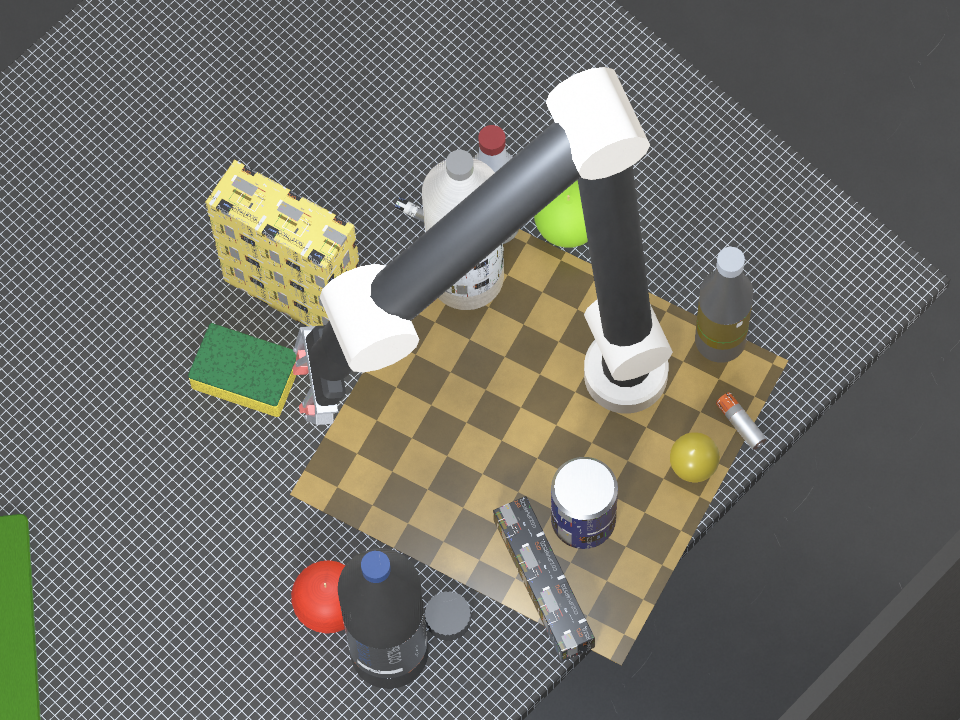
Determine whether the cap at pixel 448,616 is positioned at a distance of less than 2 m from the camera. Yes or no? -> No
The ball at pixel 694,457 and the battery at pixel 741,421: distance? Measure in m. Leave out the unit. -> 0.09
Where along the depth axis is the box at pixel 544,579, counting from the camera? Measure in m. Leave out the unit. -> 3.62
How far does the camera sit from the battery at pixel 741,421? Measure in m. Leave out the unit. -> 3.70
Which one is more distant from the lens: the spot at pixel 240,265 or the spot at pixel 394,319? -> spot at pixel 240,265
I'd like the distance from the camera to the ball at pixel 694,457. Measure in m. Leave out the unit. -> 3.65
Distance, the spot at pixel 202,357 to the box at pixel 544,579? Measure in m. Leave out the unit. -> 0.48
How far does the camera sit from the spot at pixel 0,719? Measure in m. Leave out the unit. -> 3.60
